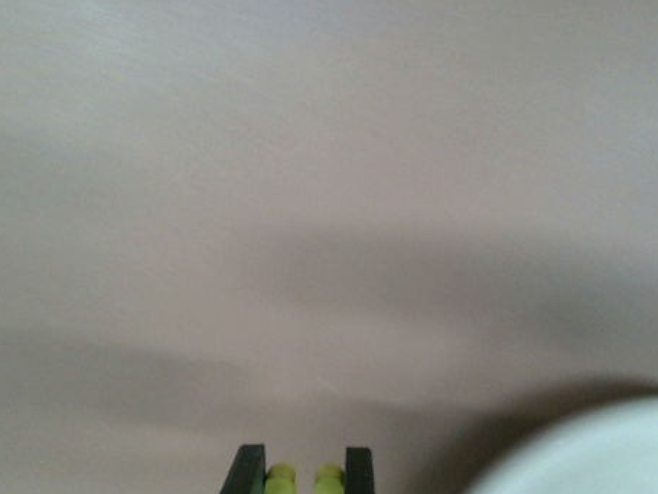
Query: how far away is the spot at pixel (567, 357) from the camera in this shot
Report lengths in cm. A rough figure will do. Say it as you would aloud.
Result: twenty-two centimetres
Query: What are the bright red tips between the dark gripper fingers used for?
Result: The tips between the dark gripper fingers are yellow-green, not red.
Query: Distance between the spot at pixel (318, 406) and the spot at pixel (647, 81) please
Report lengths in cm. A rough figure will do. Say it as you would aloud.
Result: eighteen centimetres
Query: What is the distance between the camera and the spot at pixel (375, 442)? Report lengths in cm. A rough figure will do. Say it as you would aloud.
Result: twenty-three centimetres
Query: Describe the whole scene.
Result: A plain, pale greyish-beige surface with soft shadows fills most of the view. Part of a white, round-edged object shows in the bottom right corner, and the dark gripper fingers with yellow-green tips are at the bottom edge.
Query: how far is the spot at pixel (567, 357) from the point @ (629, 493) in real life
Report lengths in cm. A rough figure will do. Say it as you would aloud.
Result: seven centimetres
